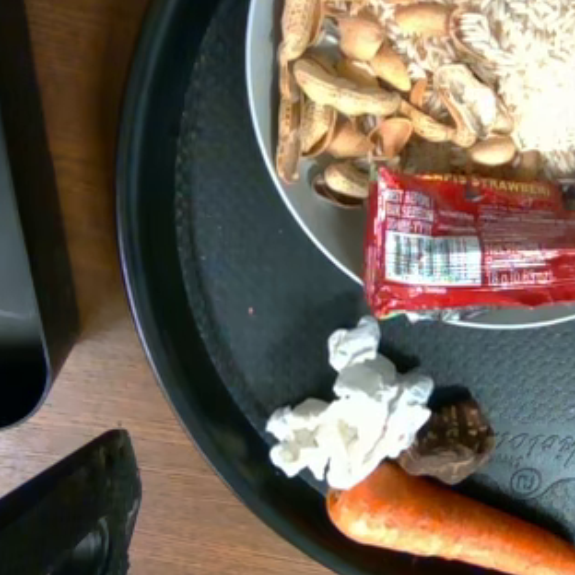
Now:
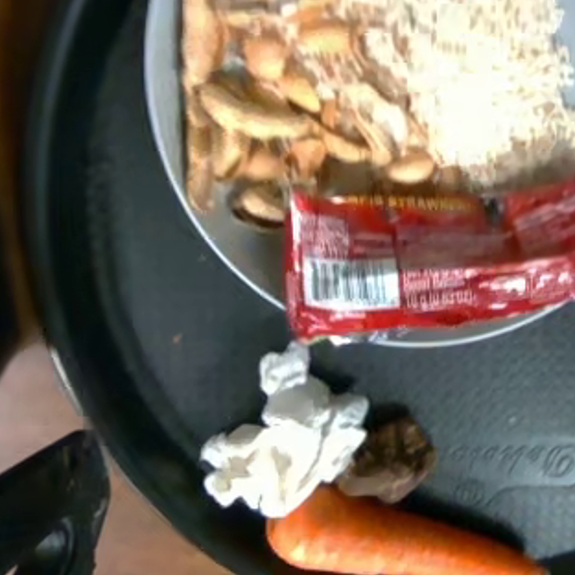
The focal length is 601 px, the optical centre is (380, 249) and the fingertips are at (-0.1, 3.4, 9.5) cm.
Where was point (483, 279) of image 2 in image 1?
[564, 262]
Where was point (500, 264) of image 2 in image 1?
out of view
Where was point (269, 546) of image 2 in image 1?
[330, 519]
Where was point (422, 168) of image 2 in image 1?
[504, 151]
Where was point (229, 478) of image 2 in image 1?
[296, 449]
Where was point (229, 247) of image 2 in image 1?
[312, 221]
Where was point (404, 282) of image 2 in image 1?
[486, 261]
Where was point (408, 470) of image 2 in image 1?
[470, 452]
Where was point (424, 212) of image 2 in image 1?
[506, 193]
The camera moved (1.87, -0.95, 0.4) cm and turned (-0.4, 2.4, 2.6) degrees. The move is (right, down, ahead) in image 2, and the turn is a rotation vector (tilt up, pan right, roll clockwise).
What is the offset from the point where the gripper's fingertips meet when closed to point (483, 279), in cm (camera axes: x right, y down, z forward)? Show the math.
Same point in image 1: (564, 262)
Lens distortion: small
With the camera's turn undone = (564, 262) rotated by (0.4, -2.4, -2.6) degrees = (537, 250)
Disparity in x = 537 - 483 = 54 px
Pixels from centre = 537 - 380 = 157 px
Depth = (focal length * move right - pixels from centre * move ahead) / disparity = (601 * 1.87 - 157 * 0.4) / 54 = (1123.87 - 62.8) / 54 = 1061.07 / 54 = 19.6 cm
Right of the camera = (x - centre x) * depth / focal length = (483 - 380) * 19.6 / 601 = 3.4 cm
Down from the camera = (y - centre y) * depth / focal length = (279 - 249) * 19.6 / 601 = 1.0 cm
From the fingertips = (right, down, depth) - fingertips = (3.4, 1.0, 19.6) - (-0.1, 3.4, 9.5) = (3.5, -2.4, 10.1) cm
Between the fingers? no
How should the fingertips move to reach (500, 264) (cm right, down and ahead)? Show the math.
Same point in image 1: out of view, so can't triangulate
Estimated depth ≈ 19.7 cm
Right of the camera = (x - centre x) * depth / focal length = (500 - 380) * 19.7 / 601 = 3.9 cm
Down from the camera = (y - centre y) * depth / focal length = (264 - 249) * 19.7 / 601 = 0.5 cm
From the fingertips = (right, down, depth) - fingertips = (3.9, 0.5, 19.7) - (-0.1, 3.4, 9.5) = (4.0, -2.9, 10.2) cm
Between the fingers? no
